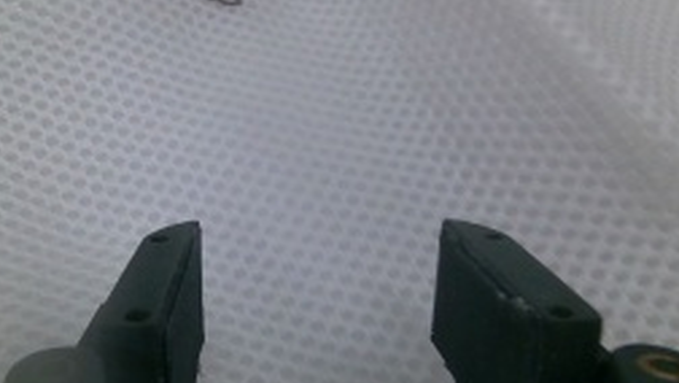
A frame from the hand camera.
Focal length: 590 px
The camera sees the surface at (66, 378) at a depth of 2.5 in.
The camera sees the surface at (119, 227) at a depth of 5.5 in.
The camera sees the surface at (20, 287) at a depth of 5.0 in.
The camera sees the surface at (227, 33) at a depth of 7.1 in.
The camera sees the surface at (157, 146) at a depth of 6.0 in.
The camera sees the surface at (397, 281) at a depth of 5.7 in.
